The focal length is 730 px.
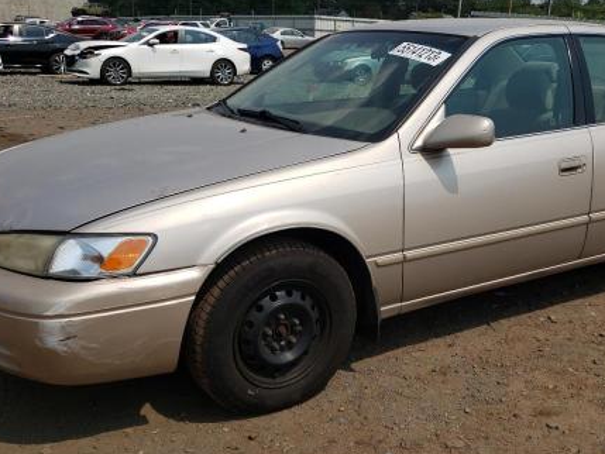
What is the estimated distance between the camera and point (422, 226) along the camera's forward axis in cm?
326

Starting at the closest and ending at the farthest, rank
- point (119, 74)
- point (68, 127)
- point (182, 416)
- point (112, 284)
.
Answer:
point (112, 284) → point (182, 416) → point (68, 127) → point (119, 74)

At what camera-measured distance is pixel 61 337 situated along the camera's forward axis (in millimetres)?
2597

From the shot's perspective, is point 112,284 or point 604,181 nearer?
point 112,284

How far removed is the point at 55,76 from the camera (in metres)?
20.3

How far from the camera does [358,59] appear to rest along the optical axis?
383 centimetres

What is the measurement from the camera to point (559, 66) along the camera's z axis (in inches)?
150

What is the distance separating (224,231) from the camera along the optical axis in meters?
2.78

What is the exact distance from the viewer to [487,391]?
10.9ft

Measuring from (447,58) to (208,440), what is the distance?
2.06 metres

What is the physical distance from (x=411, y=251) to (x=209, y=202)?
3.23 feet

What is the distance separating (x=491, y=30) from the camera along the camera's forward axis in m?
3.69

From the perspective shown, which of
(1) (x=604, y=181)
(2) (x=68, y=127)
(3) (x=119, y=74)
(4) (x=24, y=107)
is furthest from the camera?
(3) (x=119, y=74)

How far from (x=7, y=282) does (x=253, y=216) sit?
0.90 m

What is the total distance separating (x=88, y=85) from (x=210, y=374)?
1591 centimetres

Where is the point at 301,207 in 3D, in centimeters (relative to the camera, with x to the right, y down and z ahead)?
(0, -8, 294)

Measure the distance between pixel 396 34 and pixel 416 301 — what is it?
1.46m

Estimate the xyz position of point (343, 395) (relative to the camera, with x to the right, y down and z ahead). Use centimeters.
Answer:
(18, 76, 328)

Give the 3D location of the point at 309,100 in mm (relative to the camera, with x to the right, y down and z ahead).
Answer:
(38, -650, 3761)

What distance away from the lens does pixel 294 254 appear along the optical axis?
9.69ft

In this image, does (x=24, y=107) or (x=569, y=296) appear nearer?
(x=569, y=296)

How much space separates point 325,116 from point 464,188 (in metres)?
0.76

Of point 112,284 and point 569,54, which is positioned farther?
point 569,54
